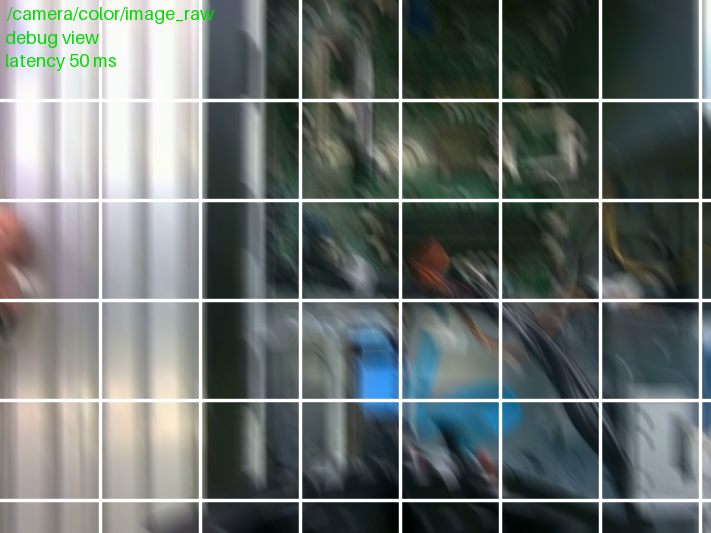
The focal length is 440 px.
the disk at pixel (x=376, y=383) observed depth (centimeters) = 22.7
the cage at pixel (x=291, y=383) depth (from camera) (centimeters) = 37.8
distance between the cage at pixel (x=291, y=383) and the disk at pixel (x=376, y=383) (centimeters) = 16.9
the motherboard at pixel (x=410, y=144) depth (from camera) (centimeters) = 37.1
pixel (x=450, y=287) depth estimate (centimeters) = 31.6
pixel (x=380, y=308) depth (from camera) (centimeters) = 37.2
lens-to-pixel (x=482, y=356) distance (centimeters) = 38.6
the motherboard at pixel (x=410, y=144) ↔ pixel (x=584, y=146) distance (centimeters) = 13.7
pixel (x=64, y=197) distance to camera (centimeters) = 38.2
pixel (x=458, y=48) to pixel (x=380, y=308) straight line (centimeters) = 23.1
